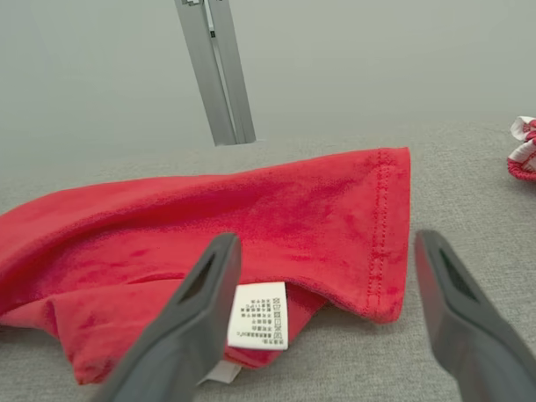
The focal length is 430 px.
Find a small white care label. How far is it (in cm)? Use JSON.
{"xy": [258, 320], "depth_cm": 18.6}
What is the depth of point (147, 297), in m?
0.183
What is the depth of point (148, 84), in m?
0.712
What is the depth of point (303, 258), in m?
0.217
